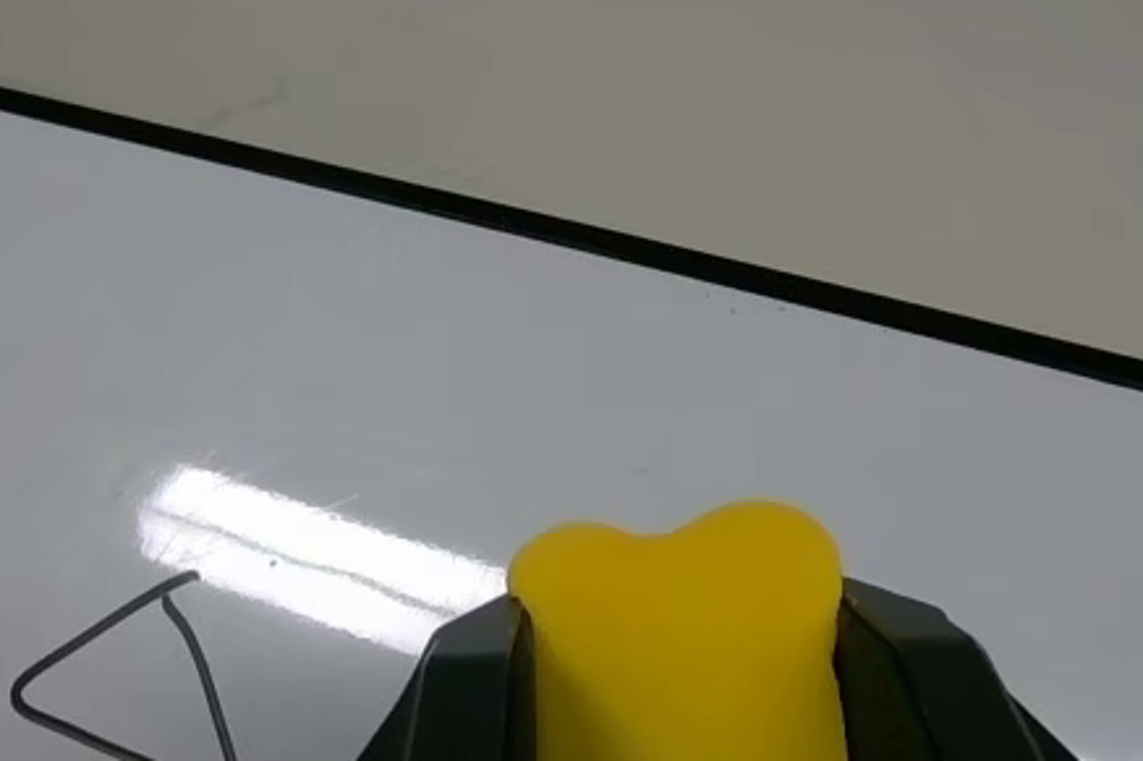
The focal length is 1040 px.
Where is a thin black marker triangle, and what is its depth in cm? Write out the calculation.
Pixel: (27, 710)
Endpoints: (44, 729), (215, 690)
Apparent size = √((215 − 44)² + (729 − 690)²) = 175 px
Physical size ≈ 2.7 cm
Depth = focal length × physical size / apparent size = 1040 × 2.7 / 175 = 16.0 cm
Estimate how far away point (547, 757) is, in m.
0.09
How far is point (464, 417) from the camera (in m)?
0.16
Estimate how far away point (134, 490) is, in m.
0.17
